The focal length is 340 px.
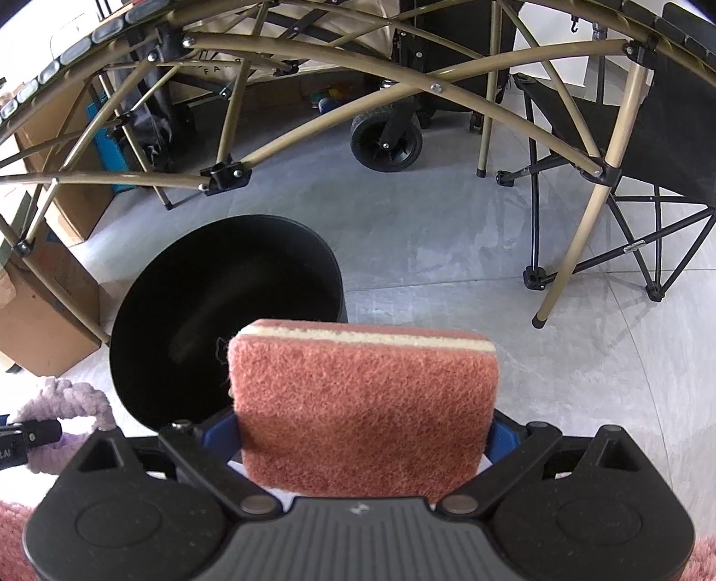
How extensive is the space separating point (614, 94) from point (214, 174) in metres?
1.849

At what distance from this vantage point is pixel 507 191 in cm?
73.3

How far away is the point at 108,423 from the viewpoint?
0.612ft

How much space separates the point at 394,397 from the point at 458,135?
3.181 ft

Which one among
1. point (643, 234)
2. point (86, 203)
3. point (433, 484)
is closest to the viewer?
point (433, 484)

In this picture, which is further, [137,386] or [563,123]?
[563,123]

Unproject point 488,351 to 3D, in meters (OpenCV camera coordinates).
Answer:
(0.040, 0.018, 0.099)

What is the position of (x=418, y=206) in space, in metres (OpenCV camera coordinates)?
(0.129, -0.182, 0.712)

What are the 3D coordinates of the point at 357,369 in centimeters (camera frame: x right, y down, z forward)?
(0.0, 2.4, 10.1)

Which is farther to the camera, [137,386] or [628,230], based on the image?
[628,230]

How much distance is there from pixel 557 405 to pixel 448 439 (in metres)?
0.446

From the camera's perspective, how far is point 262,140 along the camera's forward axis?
98.5cm

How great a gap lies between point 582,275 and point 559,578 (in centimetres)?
68.6

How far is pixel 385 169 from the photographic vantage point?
0.775 meters

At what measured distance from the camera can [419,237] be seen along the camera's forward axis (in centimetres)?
65.8

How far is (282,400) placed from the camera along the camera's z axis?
10.5cm

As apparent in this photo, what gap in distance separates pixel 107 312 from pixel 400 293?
651mm

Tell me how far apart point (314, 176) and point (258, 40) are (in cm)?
62.9

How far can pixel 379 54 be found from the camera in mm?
606

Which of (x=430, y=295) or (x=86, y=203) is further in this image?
(x=86, y=203)

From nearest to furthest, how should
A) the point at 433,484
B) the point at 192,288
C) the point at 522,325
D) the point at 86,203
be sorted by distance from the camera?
the point at 433,484 < the point at 192,288 < the point at 522,325 < the point at 86,203

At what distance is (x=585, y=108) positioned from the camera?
47.6 centimetres

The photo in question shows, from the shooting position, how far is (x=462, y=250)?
2.063 ft
